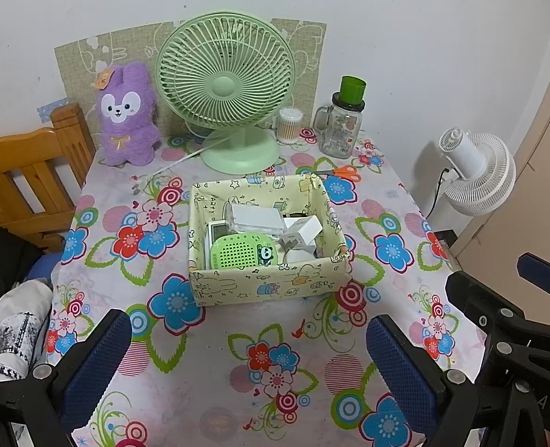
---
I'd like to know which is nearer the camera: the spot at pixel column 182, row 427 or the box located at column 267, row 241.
The closer one is the spot at pixel column 182, row 427.

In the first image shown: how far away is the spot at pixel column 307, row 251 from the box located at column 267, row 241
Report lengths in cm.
About 7.3 cm.

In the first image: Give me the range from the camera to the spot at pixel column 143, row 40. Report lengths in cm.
44.3 cm.

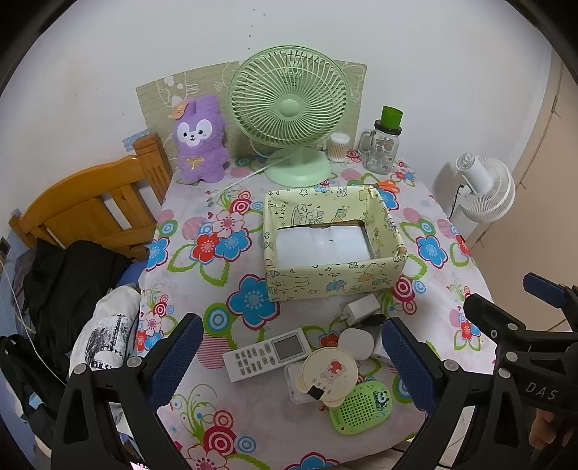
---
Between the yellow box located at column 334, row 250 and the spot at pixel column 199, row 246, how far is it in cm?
They're about 25.6 cm apart.

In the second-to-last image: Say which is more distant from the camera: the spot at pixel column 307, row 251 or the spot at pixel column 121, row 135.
The farther one is the spot at pixel column 121, row 135.

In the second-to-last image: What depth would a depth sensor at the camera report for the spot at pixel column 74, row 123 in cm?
I'd estimate 47.7 cm.

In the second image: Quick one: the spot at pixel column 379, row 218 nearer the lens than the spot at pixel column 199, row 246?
yep

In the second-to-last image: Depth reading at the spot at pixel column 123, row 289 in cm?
Estimated at 37.3 cm.

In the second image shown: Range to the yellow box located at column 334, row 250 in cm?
I'd say 39.4 cm.

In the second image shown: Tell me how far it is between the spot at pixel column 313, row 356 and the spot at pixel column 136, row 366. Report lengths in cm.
My estimate is 23.5 cm.

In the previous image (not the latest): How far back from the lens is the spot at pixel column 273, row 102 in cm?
43.1 cm from the camera.

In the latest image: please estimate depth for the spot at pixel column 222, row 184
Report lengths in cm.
Close to 51.4 cm.

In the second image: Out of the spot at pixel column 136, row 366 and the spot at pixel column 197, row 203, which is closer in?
The spot at pixel column 136, row 366 is closer.

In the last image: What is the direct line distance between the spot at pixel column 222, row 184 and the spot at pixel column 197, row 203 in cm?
8.1 cm or so.

